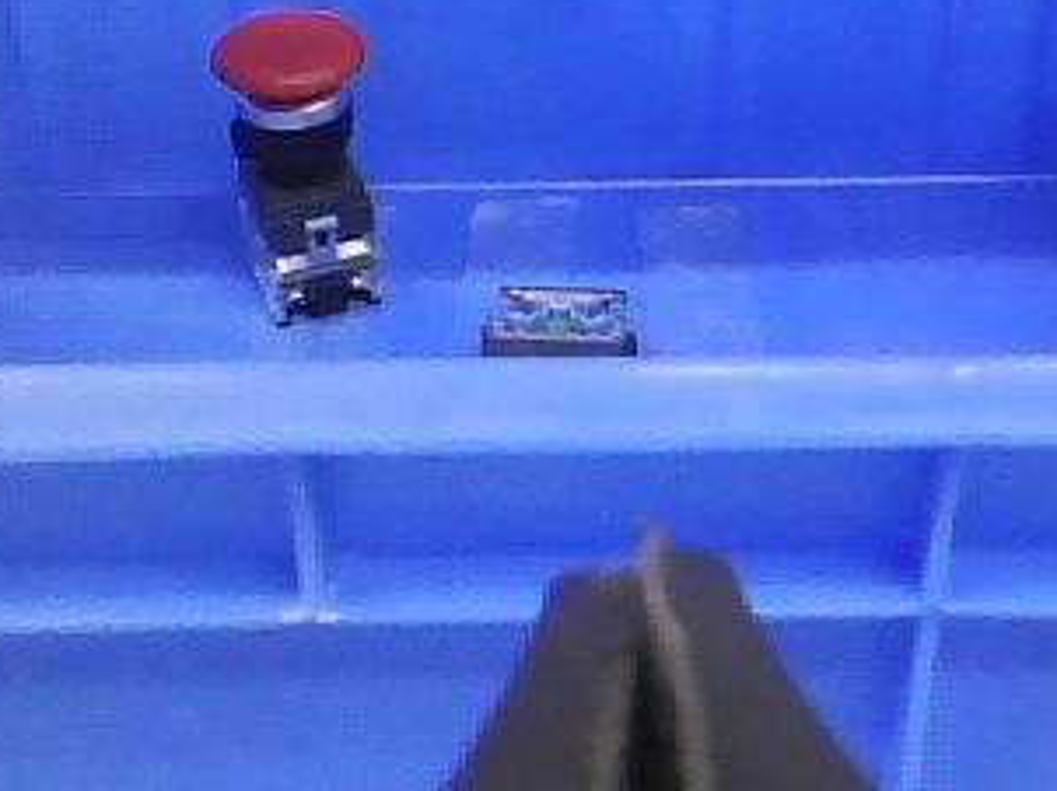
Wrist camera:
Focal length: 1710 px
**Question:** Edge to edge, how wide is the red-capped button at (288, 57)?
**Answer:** 37 mm

